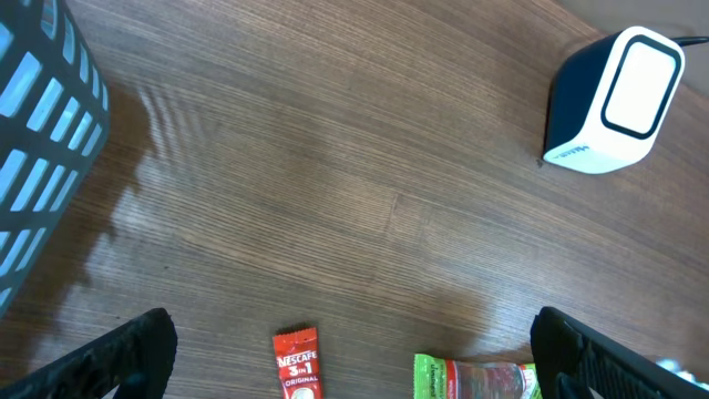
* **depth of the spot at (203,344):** 27.0 cm.
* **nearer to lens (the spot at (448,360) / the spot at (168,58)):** The spot at (168,58).
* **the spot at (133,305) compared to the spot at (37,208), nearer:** The spot at (37,208).
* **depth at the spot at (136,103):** 27.4 cm.
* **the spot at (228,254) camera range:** 28.2 cm.
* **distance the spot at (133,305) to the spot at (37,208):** 9.0 cm.
